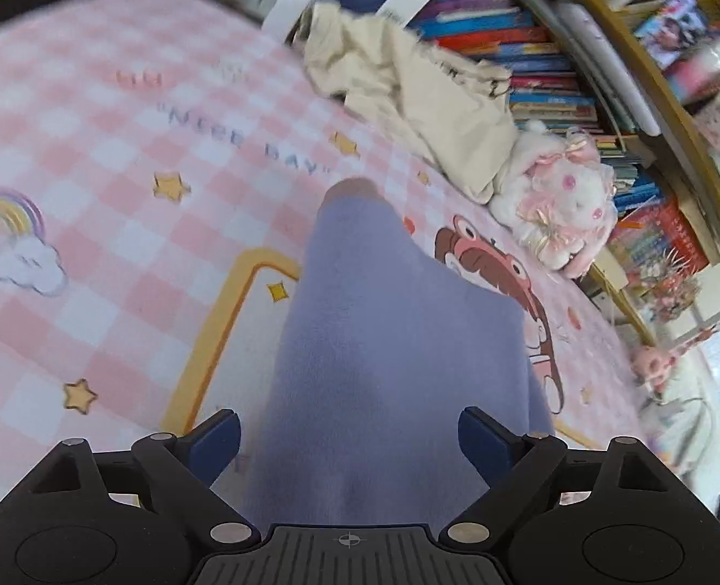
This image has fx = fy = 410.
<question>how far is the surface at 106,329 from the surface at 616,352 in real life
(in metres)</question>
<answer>0.725 m.</answer>
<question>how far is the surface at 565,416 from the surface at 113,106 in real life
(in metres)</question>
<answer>0.497 m.</answer>
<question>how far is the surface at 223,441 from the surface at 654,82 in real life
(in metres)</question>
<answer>0.625 m.</answer>
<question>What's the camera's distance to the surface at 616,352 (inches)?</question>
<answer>23.8 in.</answer>
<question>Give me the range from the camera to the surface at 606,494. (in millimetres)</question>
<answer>62 mm.</answer>
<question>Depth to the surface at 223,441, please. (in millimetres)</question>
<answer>116 mm.</answer>
